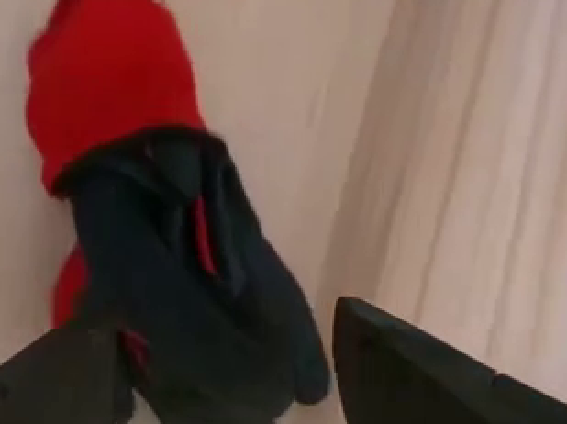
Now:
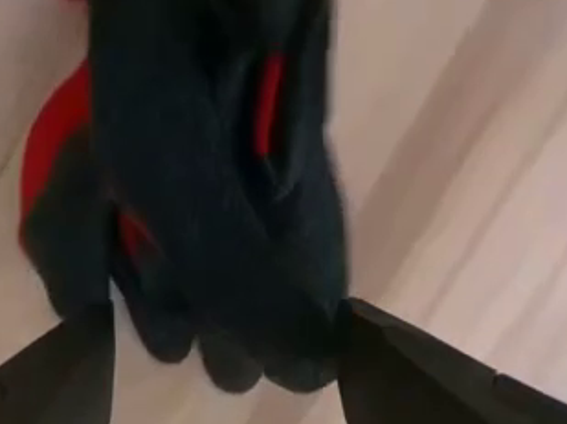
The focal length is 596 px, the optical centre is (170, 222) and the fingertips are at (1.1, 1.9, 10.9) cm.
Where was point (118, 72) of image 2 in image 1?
[97, 241]
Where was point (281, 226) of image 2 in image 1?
[249, 322]
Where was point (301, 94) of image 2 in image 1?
[223, 220]
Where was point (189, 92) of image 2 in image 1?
[147, 242]
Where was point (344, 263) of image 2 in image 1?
[316, 333]
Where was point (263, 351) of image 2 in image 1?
[260, 397]
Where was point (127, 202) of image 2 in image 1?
[125, 325]
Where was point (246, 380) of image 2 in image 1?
out of view
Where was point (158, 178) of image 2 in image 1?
[138, 300]
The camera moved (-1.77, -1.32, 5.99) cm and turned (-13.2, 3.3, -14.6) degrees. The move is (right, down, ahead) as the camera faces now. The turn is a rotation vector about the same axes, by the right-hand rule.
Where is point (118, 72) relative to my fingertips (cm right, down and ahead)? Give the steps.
Same point in image 1: (97, 241)
Lens distortion: small
Without the rotation = (97, 241) rotated by (13.2, -3.3, 14.6) degrees = (75, 79)
Parallax in x = 75 - 118 = -43 px
Pixels from centre = 75 - 170 = -95 px
Depth = (focal length * move right - pixels from centre * move ahead) / parallax = (596 * (-1.77) - (-95) * 5.99) / (-43) = (-1054.92 - (-569.05)) / (-43) = -485.87 / (-43) = 11.3 cm
Right of the camera = (x - centre x) * depth / focal length = (118 - 170) * 11.3 / 596 = -1.0 cm
Down from the camera = (y - centre y) * depth / focal length = (72 - 222) * 11.3 / 596 = -2.8 cm
From the fingertips = (right, down, depth) - fingertips = (-1.0, -2.8, 11.3) - (1.1, 1.9, 10.9) = (-2.1, -4.7, 0.4) cm
Between the fingers? no
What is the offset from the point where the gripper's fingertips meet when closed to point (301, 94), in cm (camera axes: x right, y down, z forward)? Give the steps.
Same point in image 1: (223, 220)
Lens distortion: small
Without the rotation = (223, 220) rotated by (13.2, -3.3, 14.6) degrees = (206, 91)
Parallax in x = 206 - 301 = -95 px
Pixels from centre = 206 - 170 = 36 px
Depth = (focal length * move right - pixels from centre * move ahead) / parallax = (596 * (-1.77) - 36 * 5.99) / (-95) = (-1054.92 - 215.64) / (-95) = -1270.56 / (-95) = 13.4 cm
Right of the camera = (x - centre x) * depth / focal length = (301 - 170) * 13.4 / 596 = 2.9 cm
Down from the camera = (y - centre y) * depth / focal length = (94 - 222) * 13.4 / 596 = -2.9 cm
From the fingertips = (right, down, depth) - fingertips = (2.9, -2.9, 13.4) - (1.1, 1.9, 10.9) = (1.8, -4.8, 2.5) cm
Between the fingers? no
